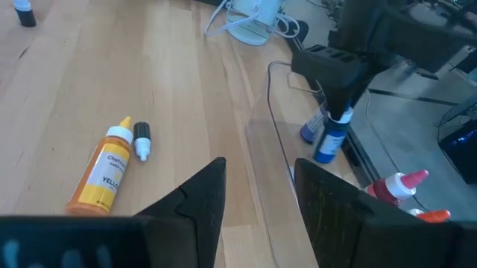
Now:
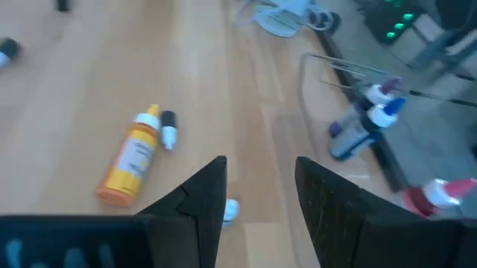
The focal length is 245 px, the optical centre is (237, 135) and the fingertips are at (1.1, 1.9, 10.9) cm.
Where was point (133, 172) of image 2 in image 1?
[106, 185]
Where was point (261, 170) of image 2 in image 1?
[236, 175]
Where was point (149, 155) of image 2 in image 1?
[122, 168]
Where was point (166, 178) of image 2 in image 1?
[140, 190]
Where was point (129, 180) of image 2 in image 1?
[101, 194]
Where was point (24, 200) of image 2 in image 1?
out of view
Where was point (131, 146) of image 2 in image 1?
[104, 159]
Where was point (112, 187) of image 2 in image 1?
[84, 202]
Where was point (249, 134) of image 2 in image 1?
[223, 140]
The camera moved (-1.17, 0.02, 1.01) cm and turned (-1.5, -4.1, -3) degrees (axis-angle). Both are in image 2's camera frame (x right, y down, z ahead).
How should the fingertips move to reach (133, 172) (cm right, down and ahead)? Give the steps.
Match in image 1: (106, 185)
Lens distortion: small
Without the rotation = (106, 185) rotated by (1.5, 4.1, 3) degrees = (126, 171)
Parallax in x = 126 − 133 = -7 px, too small to triangulate
Depth ≈ 22.4 cm
Right of the camera = (x − centre x) × depth ÷ focal length = (133 − 237) × 22.4 ÷ 245 = -9.5 cm
Down from the camera = (y − centre y) × depth ÷ focal length = (172 − 135) × 22.4 ÷ 245 = 3.4 cm
From the fingertips = (right, down, depth) − fingertips = (-9.5, 3.4, 22.4) − (1.1, 1.9, 10.9) = (-10.6, 1.5, 11.5) cm
Would closing now pinch that exact spot? no
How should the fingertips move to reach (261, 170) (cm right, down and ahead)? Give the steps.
Match in image 1: (236, 175)
Lens distortion: small
Without the rotation = (236, 175) rotated by (1.5, 4.1, 3) degrees = (252, 169)
Parallax in x = 252 − 261 = -9 px, too small to triangulate
Depth ≈ 30.8 cm
Right of the camera = (x − centre x) × depth ÷ focal length = (261 − 237) × 30.8 ÷ 245 = 3.0 cm
Down from the camera = (y − centre y) × depth ÷ focal length = (170 − 135) × 30.8 ÷ 245 = 4.4 cm
From the fingertips = (right, down, depth) − fingertips = (3.0, 4.4, 30.8) − (1.1, 1.9, 10.9) = (1.9, 2.5, 19.9) cm
Would closing now pinch that exact spot? no
